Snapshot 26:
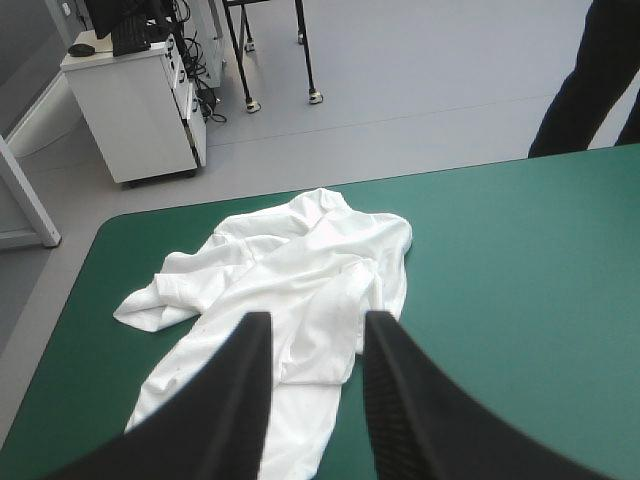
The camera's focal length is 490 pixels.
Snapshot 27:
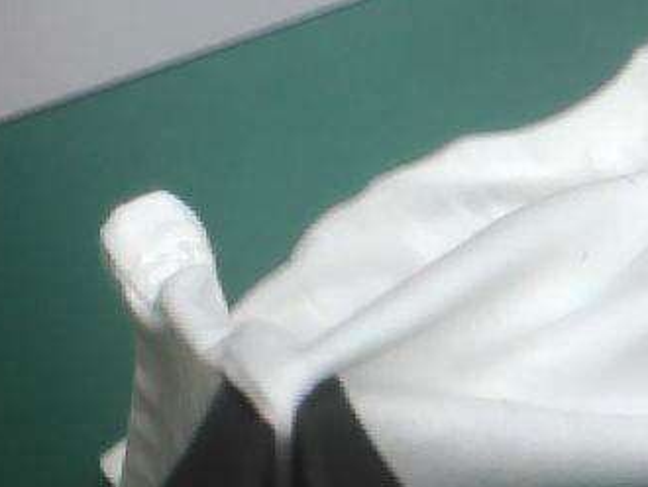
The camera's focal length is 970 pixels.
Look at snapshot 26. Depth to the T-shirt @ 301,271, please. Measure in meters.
0.575
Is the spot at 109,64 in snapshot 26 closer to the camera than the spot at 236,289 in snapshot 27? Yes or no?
no
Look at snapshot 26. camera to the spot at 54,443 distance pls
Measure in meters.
0.459
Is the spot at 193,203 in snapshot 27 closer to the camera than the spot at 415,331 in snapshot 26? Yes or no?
yes
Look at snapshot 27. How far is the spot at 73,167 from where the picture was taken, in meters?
0.427
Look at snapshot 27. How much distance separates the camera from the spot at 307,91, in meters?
0.452
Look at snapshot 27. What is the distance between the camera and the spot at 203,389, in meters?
0.134
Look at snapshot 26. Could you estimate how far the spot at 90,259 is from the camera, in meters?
0.669
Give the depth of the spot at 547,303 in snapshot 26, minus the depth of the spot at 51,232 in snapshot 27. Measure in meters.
0.106
